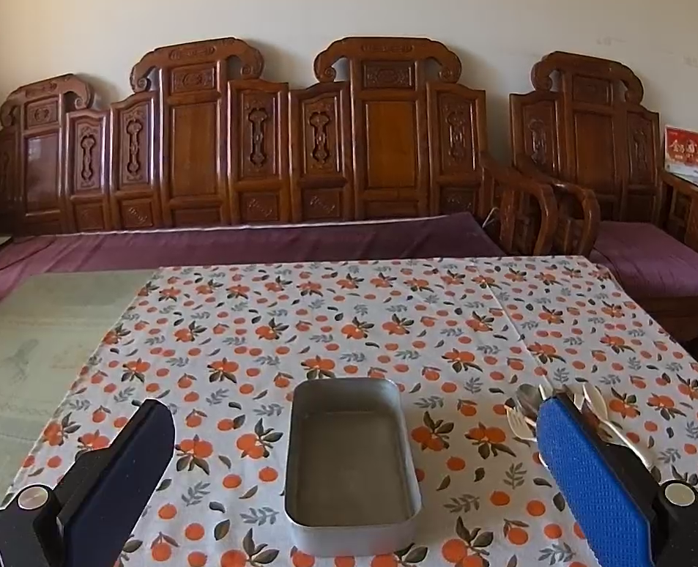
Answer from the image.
**Find the depth of the point at (341,99).**
1.48 metres

**Give the range difference of the point at (351,218) relative to the point at (504,262).**
0.62 metres

**The point at (225,103) from the point at (652,66), distance?**
1.76 metres

**How far is the point at (53,105) from where the picture was taken?**
1.45 metres

**Give the depth of the point at (225,103) relative to the camera.**
1.47 metres

